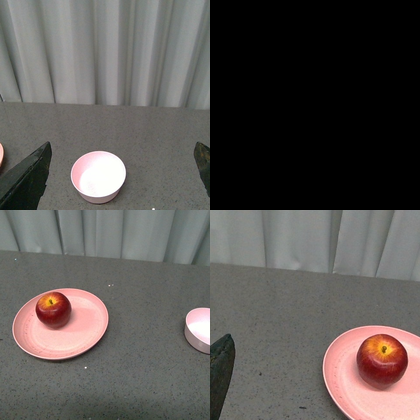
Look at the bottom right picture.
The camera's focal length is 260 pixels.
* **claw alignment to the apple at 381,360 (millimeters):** 89 to the right, 209 down
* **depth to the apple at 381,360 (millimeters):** 385
